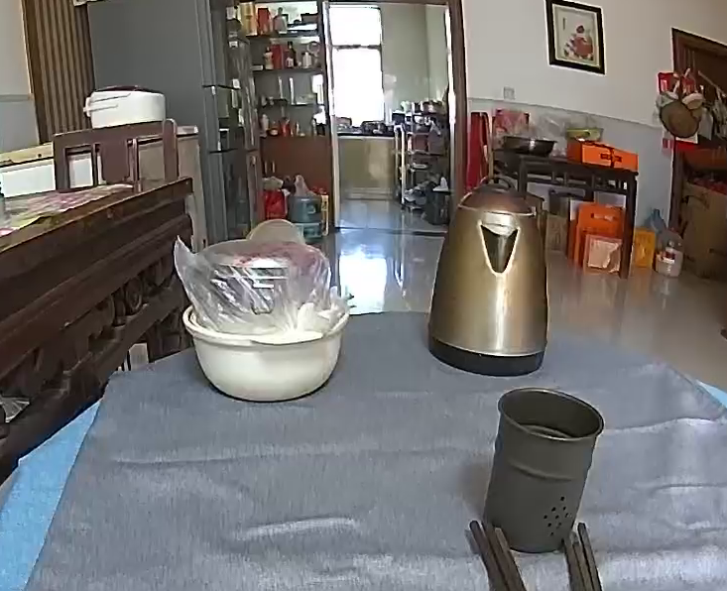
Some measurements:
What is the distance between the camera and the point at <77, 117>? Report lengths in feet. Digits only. 9
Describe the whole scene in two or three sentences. A table covered with a grey cloth stands in a home with a shiny tiled floor, holding several household items including a kettle, a white bowl with a clear plastic bag and a dark cup with small holes. Behind it are dark wooden furniture, a tall grey fridge and shelves full of bottles and jars. A doorway at the back leads to a bright room with a window.
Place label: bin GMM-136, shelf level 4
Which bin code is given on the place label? The bin code is GMM-136.
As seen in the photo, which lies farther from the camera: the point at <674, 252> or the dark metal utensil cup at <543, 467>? point at <674, 252>
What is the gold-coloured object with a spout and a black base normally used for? Boiling and pouring water
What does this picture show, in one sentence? It shows a cloth-covered table with kitchen items on it in a home, with furniture, shelves and a bright doorway behind.
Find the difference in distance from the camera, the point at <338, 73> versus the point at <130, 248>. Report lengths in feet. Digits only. 13
